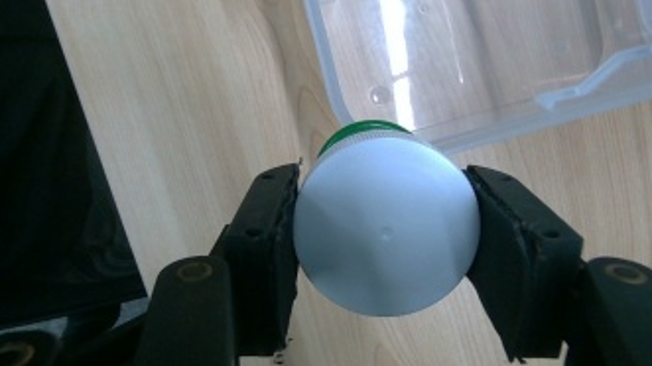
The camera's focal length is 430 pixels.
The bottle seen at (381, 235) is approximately 4 centimeters in width.
